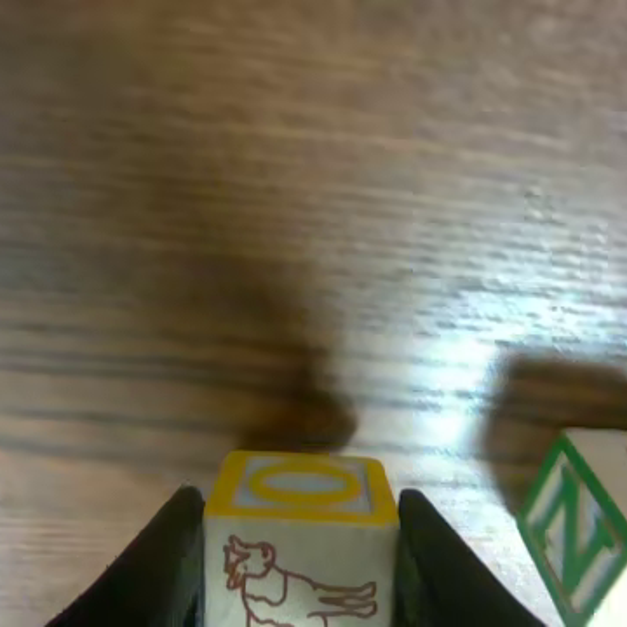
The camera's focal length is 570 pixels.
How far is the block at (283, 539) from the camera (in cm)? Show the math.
Real size ≈ 2.7 cm
Edges: (206, 539), (396, 539)
Apparent size = 396 - 206 = 190 px
Depth = focal length · real size / apparent size = 570 · 2.7 / 190 = 8.1 cm
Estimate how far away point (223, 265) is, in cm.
9.4
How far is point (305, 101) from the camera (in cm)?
8.3
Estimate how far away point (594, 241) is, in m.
0.098
